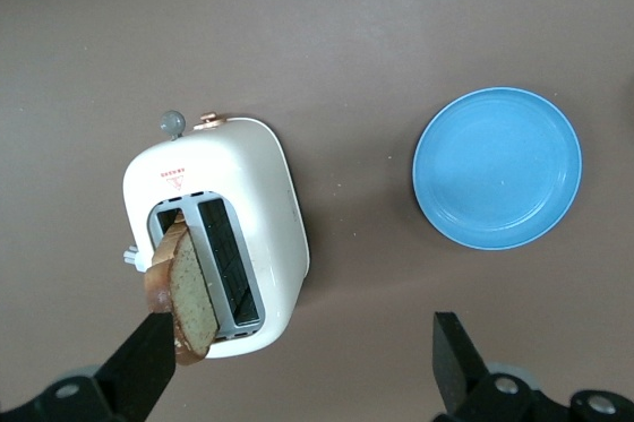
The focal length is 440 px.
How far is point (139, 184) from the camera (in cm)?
40.3
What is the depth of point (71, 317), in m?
0.62
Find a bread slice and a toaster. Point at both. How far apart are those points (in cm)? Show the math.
Bread slice: at (174, 283), depth ≈ 36.1 cm
Toaster: at (222, 175), depth ≈ 40.0 cm
Gap in the image plane ≈ 9.2 cm
Depth gap = 40.0 − 36.1 = 3.9 cm
Total distance = √(gap in the image plane² + depth gap²) = √(9.2² + 3.9²) = 10.0 cm
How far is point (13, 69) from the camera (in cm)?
56.0
